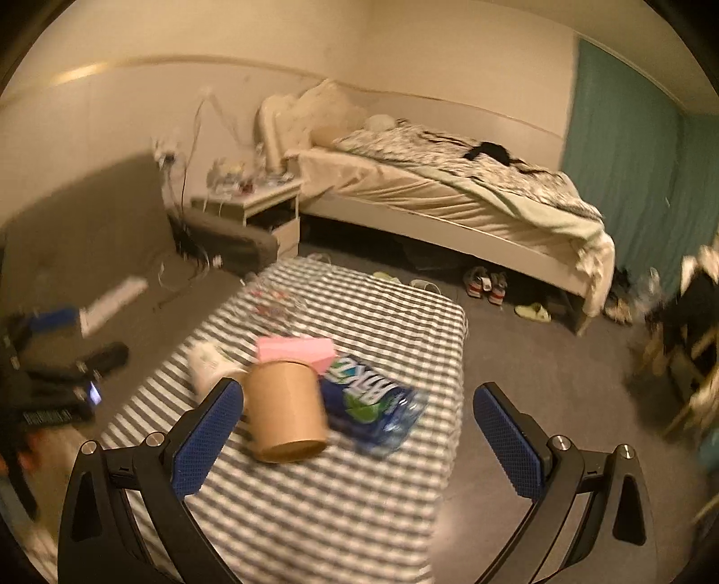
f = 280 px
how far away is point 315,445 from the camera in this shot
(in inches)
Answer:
9.9 in
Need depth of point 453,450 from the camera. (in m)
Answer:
0.289 m
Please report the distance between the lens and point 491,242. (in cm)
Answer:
125.3 cm
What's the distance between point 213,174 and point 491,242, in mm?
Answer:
1471 mm
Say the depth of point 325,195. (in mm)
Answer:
1459 mm
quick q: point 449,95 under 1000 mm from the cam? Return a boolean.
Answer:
false
